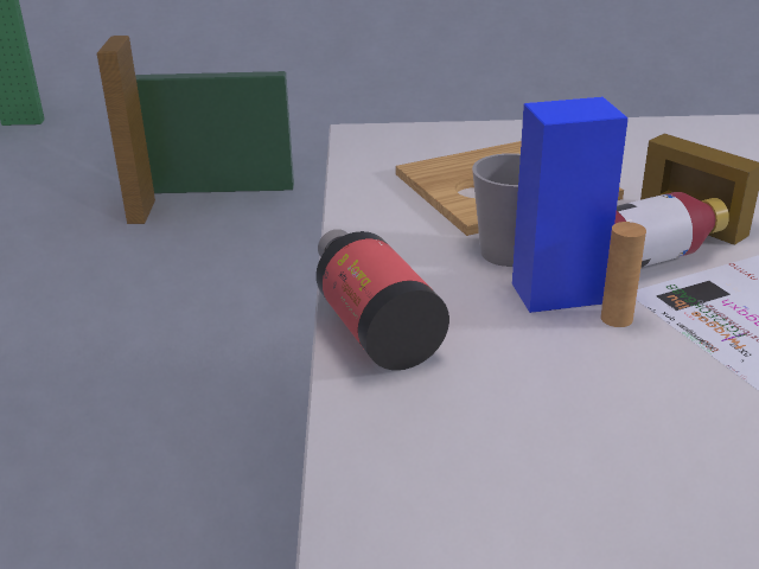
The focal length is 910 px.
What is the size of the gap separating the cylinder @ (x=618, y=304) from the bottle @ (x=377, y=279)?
13.2 centimeters.
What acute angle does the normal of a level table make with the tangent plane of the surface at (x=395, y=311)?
0°.
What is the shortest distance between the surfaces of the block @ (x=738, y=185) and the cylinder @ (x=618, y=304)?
16.3 centimeters.
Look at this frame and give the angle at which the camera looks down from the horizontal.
31°.
